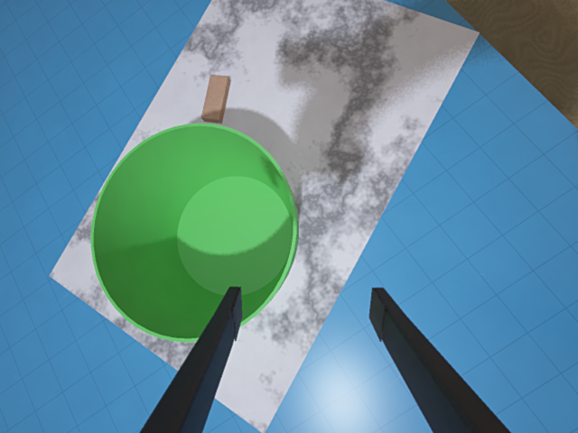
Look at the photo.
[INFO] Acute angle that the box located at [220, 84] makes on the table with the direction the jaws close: 80 degrees
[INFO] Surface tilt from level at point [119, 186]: 88 degrees
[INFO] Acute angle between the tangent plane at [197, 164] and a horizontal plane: 80 degrees
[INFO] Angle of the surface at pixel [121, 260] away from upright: 4 degrees
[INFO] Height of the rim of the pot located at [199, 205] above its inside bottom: 107 mm
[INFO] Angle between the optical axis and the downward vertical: 11 degrees
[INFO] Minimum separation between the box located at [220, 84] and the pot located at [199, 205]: 68 mm
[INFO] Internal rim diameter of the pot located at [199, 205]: 180 mm
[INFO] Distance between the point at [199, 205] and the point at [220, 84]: 162 mm
